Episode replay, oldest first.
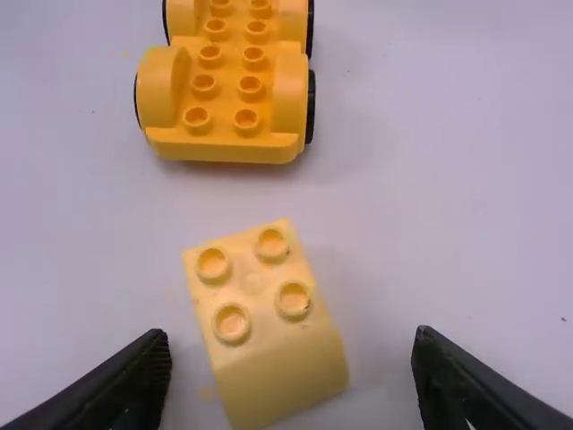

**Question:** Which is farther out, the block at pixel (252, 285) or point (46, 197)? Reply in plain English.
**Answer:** Given the block at pixel (252, 285) and point (46, 197), the farther one from the lens is point (46, 197).

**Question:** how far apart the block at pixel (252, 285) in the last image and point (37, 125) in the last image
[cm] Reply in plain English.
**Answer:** distance from the block at pixel (252, 285) in the last image to point (37, 125) in the last image is roughly 11.8 centimetres

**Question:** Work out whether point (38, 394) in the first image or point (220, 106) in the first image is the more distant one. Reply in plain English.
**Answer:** Out of point (38, 394) in the first image and point (220, 106) in the first image, the one further from the camera is point (220, 106) in the first image.

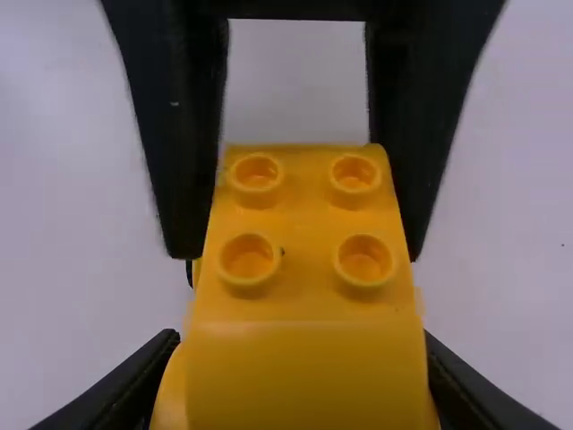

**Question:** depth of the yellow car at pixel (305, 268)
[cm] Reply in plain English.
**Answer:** In camera coordinates, the yellow car at pixel (305, 268) has a depth of 5.9 centimetres.

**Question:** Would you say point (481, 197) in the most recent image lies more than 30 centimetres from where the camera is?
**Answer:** no

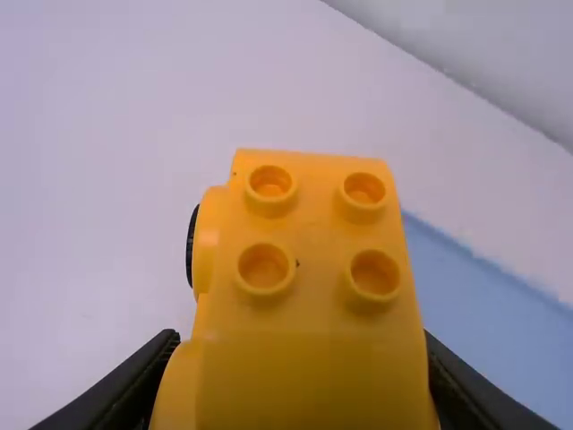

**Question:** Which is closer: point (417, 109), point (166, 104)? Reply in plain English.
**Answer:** Looking at point (417, 109) and point (166, 104), what sits nearer the lens is point (166, 104).

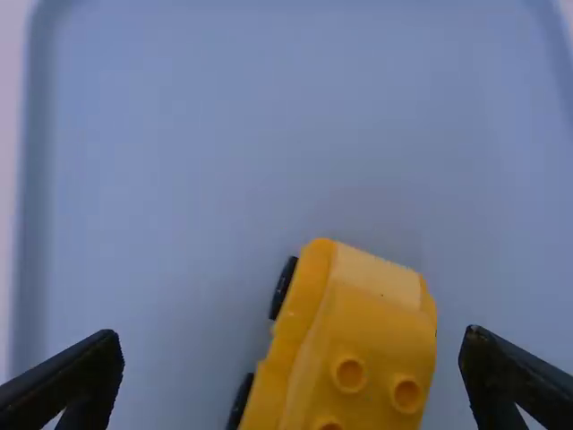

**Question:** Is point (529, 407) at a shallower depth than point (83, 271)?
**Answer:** yes

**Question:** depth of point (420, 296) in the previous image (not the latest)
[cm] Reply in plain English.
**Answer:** By my estimate, point (420, 296) in the previous image (not the latest) is 26.3 centimetres from the camera.

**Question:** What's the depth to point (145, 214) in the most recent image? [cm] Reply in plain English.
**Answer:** Point (145, 214) in the most recent image has a depth from the camera of 16.8 centimetres.

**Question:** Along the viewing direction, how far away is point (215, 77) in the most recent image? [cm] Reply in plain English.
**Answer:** The camera's distance to point (215, 77) in the most recent image comes out to 18.6 centimetres.

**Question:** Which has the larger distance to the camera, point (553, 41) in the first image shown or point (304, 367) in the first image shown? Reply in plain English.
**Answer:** Of the two, point (553, 41) in the first image shown and point (304, 367) in the first image shown, the farther is point (553, 41) in the first image shown.

